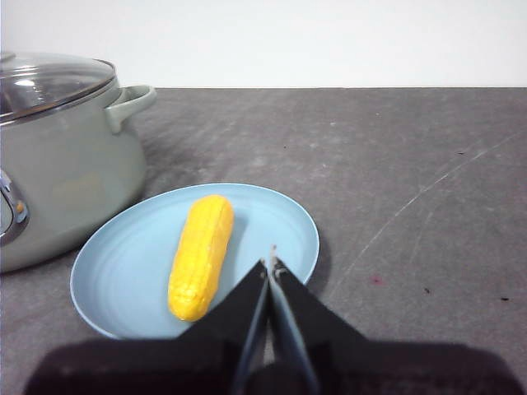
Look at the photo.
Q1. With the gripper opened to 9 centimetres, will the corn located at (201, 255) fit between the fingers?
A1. yes

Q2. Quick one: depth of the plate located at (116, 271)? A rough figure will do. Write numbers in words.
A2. thirty-one centimetres

